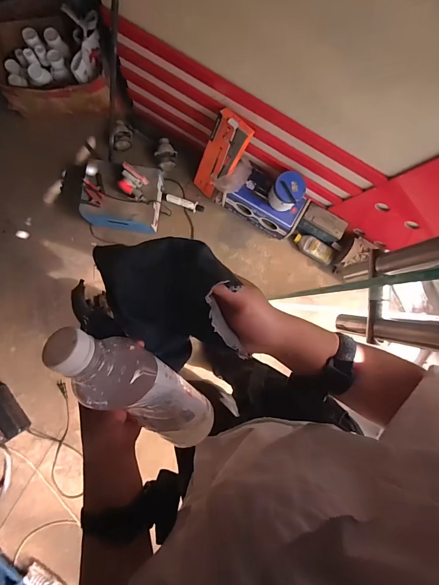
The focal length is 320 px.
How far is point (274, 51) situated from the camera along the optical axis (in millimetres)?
1614

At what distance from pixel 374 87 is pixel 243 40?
0.719 m

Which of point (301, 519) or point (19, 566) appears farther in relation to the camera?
point (19, 566)

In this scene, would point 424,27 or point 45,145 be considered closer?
point 424,27

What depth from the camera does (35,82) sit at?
1.298 m

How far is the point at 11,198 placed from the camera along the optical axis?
141.4cm

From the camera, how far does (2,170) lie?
135.1 centimetres

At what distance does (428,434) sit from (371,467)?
0.060 metres

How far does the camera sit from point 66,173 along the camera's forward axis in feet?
4.905

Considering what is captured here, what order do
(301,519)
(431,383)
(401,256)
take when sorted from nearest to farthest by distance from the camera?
(301,519) < (431,383) < (401,256)

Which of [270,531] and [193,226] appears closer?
[270,531]

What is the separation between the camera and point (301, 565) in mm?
192

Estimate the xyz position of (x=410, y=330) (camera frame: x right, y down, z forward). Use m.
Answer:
(0.303, 0.060, 0.515)

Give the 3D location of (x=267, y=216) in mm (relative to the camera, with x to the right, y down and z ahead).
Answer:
(201, -320, 1358)

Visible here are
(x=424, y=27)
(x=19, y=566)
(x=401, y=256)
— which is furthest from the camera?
(x=19, y=566)

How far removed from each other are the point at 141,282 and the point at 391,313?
1621 mm

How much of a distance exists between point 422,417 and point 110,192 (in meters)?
1.290

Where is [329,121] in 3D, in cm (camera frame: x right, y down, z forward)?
(56.7, -88.3, 165.4)

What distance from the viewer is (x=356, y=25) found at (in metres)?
1.345

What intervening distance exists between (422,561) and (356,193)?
1.182 metres

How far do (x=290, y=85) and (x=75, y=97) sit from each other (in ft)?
3.488

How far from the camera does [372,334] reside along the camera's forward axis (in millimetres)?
595

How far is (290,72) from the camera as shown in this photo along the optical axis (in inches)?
64.30
